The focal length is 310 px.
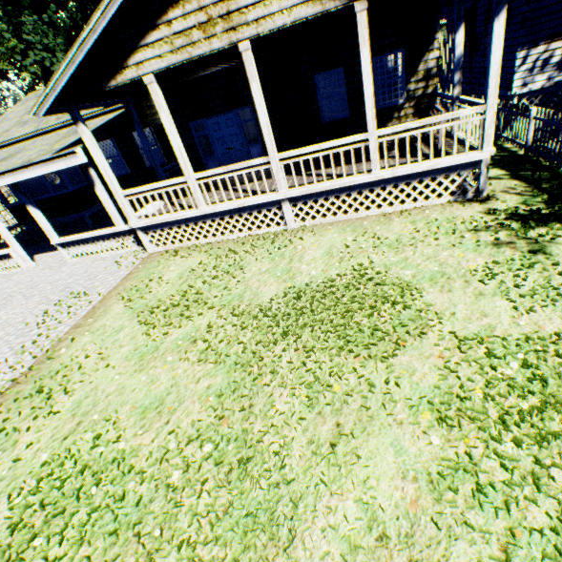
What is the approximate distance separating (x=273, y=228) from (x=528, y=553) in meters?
8.05

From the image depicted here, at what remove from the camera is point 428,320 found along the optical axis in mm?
4650

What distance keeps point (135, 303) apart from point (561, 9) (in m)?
17.2

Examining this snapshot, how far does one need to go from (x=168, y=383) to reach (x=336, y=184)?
607 centimetres

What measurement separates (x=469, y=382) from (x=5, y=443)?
269 inches

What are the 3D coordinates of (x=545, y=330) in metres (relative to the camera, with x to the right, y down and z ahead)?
(3.51, 0.66, 3.99)

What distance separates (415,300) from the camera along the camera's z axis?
5.11 meters

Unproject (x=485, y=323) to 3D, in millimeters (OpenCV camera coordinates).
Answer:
(2937, 619, 4333)

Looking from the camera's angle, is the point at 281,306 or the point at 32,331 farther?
the point at 32,331

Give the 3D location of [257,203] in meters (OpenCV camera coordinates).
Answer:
(-0.68, -2.22, 8.81)

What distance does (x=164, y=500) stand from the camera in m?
3.47

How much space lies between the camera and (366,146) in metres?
11.0

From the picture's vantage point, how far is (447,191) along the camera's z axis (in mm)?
8446

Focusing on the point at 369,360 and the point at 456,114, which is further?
the point at 456,114

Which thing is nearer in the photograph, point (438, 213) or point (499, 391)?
point (499, 391)

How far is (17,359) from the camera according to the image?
22.5 feet

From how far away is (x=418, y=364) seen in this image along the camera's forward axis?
407 centimetres

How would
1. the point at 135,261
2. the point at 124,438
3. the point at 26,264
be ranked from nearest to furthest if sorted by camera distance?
the point at 124,438, the point at 135,261, the point at 26,264

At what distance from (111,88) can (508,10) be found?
14.8 metres

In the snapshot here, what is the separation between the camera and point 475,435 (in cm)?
317

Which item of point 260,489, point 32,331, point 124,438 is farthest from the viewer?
point 32,331

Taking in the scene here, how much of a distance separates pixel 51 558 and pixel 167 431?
5.11ft

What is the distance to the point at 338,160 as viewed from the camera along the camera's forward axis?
33.9 ft
